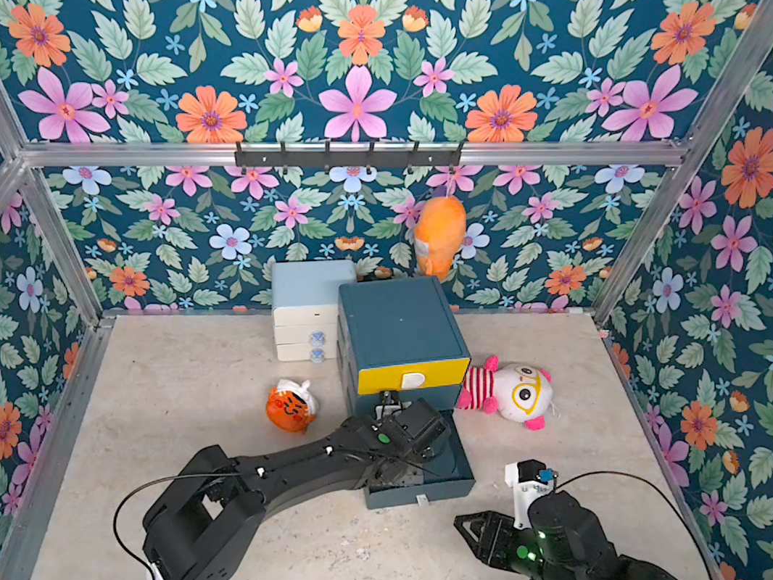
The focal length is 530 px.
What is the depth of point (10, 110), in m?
0.899
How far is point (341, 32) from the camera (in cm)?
81.1
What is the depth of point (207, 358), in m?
1.154
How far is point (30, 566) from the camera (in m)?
0.875
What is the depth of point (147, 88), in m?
0.874
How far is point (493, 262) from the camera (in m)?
1.165
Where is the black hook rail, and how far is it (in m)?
(283, 158), 0.938 m
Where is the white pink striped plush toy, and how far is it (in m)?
(524, 394), 0.991 m
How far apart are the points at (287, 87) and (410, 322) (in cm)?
44.0
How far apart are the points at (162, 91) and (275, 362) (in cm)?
54.1
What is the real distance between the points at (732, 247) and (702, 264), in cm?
6.6
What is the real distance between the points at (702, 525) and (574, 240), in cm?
59.4
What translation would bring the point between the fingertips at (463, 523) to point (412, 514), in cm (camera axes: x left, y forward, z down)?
4.7, 14.7, 3.0
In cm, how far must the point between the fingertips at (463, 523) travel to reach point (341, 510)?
22.6
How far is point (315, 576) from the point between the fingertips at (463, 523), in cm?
25.7
